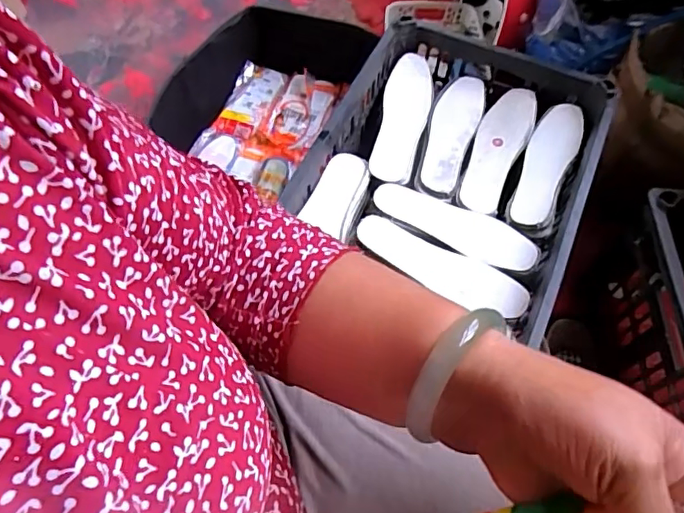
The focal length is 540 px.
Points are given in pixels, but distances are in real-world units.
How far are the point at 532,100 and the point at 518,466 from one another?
701mm

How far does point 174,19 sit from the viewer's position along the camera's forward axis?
50.01 inches

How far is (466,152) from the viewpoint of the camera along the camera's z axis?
0.80 meters

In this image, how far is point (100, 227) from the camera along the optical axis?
202 millimetres

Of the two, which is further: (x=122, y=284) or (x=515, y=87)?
(x=515, y=87)

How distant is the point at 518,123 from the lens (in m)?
0.81

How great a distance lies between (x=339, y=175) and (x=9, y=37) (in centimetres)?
60.4

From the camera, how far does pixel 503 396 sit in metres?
0.23

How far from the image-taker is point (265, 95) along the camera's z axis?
42.09 inches

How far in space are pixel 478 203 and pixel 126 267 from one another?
606 mm

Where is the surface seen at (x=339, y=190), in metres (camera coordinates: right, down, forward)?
(-0.003, -0.095, 0.778)

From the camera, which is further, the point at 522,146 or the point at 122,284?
the point at 522,146

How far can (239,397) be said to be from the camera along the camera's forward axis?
25.6 centimetres

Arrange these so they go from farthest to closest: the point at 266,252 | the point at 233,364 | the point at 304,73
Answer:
the point at 304,73
the point at 266,252
the point at 233,364

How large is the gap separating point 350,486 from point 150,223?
0.798 feet

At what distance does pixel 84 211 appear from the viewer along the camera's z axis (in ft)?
0.64

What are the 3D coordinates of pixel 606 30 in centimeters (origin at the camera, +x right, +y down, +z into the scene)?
(41.9, -35.7, 87.0)

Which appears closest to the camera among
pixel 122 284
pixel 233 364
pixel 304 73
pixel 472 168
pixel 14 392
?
pixel 14 392

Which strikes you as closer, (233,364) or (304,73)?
(233,364)

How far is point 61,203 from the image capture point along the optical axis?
0.19m

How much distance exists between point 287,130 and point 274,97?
0.09 meters

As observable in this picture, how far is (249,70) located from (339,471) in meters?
0.91

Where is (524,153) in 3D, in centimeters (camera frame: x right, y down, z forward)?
(26.2, -14.8, 78.2)
